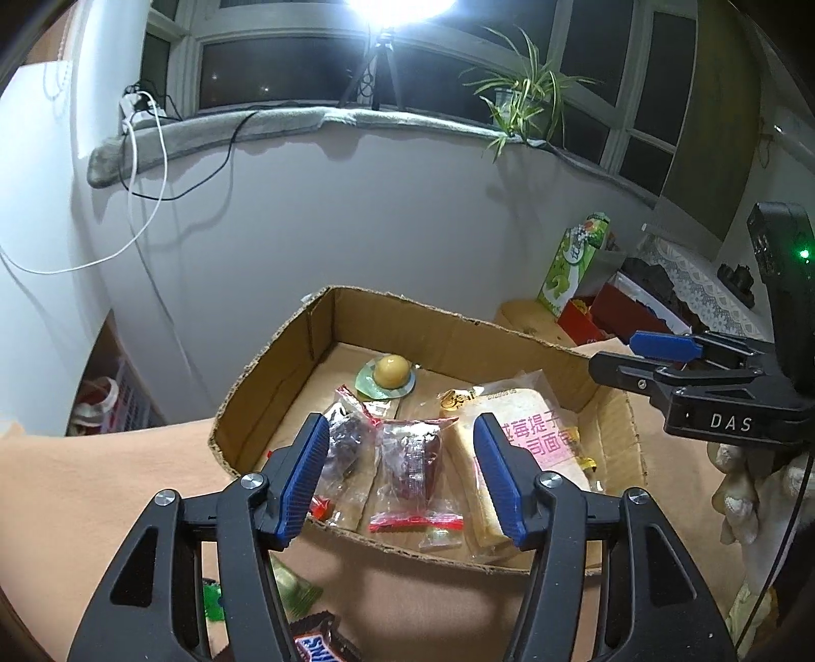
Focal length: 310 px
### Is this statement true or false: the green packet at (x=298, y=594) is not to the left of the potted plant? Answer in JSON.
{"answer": "false"}

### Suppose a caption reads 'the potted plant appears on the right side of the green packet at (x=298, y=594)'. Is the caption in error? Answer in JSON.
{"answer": "no"}

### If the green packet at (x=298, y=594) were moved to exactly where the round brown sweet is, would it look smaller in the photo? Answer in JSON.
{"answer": "yes"}

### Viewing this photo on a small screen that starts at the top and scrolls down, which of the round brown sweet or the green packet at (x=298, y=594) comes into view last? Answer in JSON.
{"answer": "the green packet"}

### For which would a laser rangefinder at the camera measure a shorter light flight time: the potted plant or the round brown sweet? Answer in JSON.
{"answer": "the round brown sweet"}

